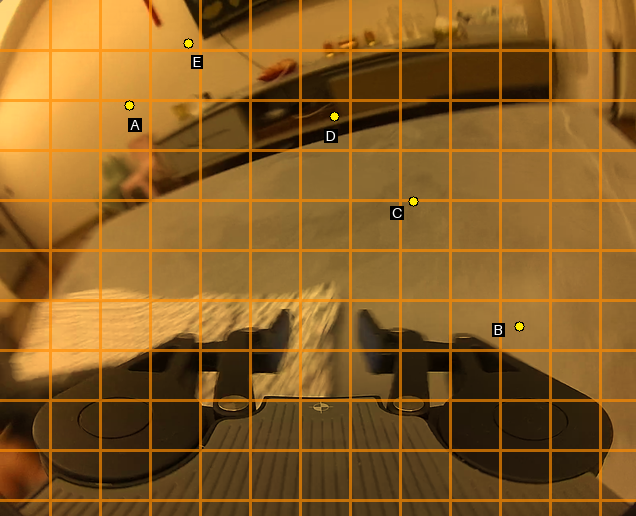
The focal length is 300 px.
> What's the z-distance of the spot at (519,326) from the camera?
17 cm
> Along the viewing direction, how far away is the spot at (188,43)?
133 cm
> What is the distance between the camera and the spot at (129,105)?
165 cm
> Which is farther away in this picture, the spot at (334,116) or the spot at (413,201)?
the spot at (334,116)
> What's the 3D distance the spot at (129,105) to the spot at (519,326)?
248 cm
